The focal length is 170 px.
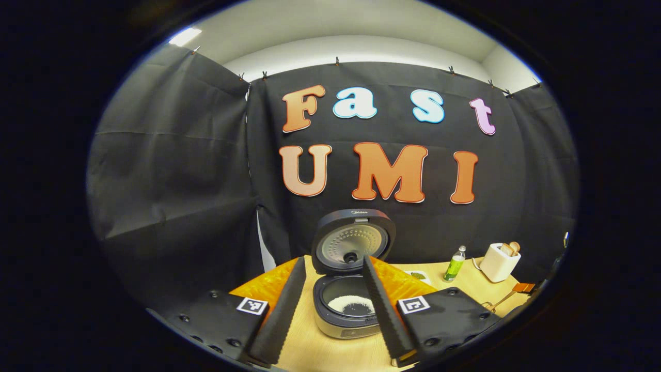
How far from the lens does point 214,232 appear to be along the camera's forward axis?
65.6cm

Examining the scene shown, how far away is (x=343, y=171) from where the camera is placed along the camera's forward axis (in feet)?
2.68

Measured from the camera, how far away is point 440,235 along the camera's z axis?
2.333 ft

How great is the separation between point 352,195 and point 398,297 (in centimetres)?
75.2

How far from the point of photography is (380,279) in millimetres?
99

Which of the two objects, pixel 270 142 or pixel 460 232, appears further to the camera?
pixel 270 142

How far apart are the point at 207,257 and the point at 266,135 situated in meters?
0.88

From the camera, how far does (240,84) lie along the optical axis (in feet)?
2.61

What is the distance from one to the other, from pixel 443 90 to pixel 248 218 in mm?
1481

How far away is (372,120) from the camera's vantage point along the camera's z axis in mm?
751

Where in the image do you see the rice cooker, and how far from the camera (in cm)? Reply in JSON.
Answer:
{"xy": [347, 310], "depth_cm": 35.5}

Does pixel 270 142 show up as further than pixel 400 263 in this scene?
Yes

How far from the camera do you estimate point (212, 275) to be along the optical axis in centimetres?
58.1

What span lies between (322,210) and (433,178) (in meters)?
0.61

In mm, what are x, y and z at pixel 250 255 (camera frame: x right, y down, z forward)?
(-539, 511, 923)

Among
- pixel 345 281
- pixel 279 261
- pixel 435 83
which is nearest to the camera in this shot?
pixel 345 281

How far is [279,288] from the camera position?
0.09 meters

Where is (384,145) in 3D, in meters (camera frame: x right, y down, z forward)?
(0.259, -0.231, 0.747)
